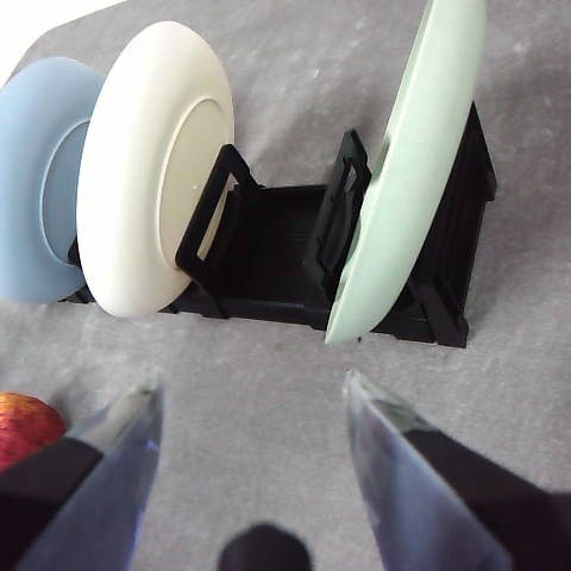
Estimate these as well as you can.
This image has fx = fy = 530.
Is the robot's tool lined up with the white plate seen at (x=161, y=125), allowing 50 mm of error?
No
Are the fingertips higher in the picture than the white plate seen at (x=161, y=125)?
No
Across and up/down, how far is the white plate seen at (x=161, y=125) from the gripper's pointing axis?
Left: 5 cm and up: 5 cm
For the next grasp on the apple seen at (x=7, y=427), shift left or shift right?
Left
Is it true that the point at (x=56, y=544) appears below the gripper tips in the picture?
Yes
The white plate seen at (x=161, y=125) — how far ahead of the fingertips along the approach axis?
20 cm
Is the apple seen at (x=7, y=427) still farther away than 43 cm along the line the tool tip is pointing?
No
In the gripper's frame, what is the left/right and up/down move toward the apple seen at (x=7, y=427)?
Left: 18 cm and down: 17 cm
